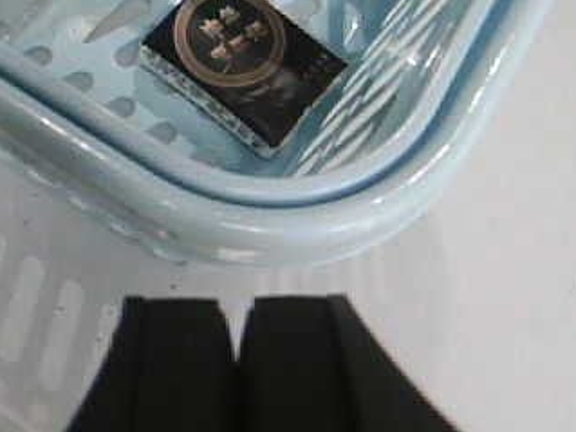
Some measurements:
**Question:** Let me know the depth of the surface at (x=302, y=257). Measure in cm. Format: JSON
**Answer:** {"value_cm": 20.0}

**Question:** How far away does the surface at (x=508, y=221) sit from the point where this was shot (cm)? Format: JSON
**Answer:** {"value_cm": 41.1}

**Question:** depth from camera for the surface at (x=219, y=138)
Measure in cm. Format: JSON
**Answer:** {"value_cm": 38.2}

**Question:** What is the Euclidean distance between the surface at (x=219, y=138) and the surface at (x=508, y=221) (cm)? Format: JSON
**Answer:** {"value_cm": 13.6}

